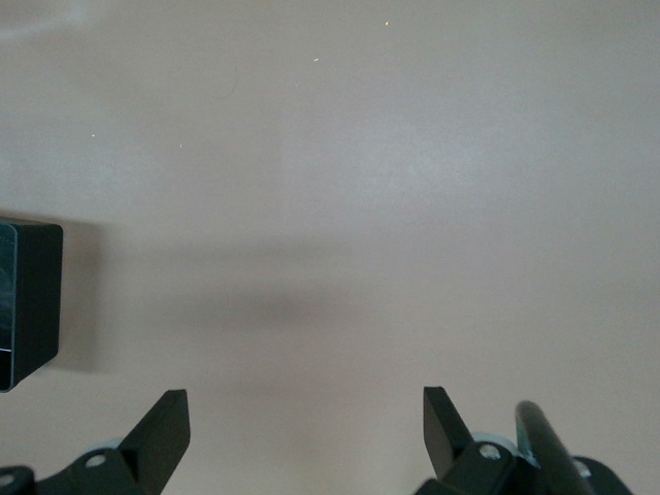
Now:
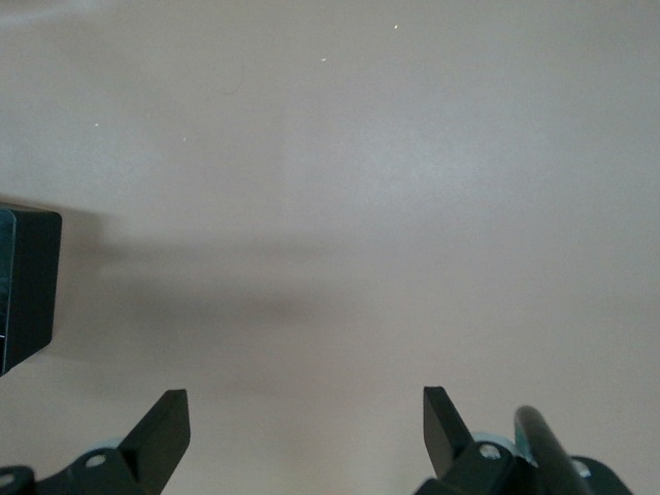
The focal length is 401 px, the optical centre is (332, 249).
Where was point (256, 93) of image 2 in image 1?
[250, 96]
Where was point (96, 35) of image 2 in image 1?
[89, 47]
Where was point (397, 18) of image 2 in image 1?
[387, 14]
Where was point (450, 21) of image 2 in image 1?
[440, 15]
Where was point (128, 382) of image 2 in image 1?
[135, 390]
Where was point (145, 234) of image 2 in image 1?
[146, 242]
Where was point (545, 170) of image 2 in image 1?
[542, 160]
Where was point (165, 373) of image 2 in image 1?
[172, 381]
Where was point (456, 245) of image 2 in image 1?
[457, 240]
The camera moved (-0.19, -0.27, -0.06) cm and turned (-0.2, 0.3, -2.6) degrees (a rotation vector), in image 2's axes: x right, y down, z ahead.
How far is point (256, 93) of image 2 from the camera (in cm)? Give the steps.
Match in image 1: (250, 96)
Lens distortion: small
Without the rotation = (250, 96) rotated by (0.2, -0.3, 2.6) degrees = (255, 91)
Shift in y = 91 - 93 = -2 px, too small to triangulate
Depth ≈ 59.1 cm
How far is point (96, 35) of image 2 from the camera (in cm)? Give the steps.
Match in image 1: (89, 47)
Lens distortion: small
Without the rotation = (89, 47) rotated by (0.2, -0.3, 2.6) degrees = (95, 34)
Shift in x = 95 - 96 = -1 px, too small to triangulate
Depth ≈ 59.1 cm
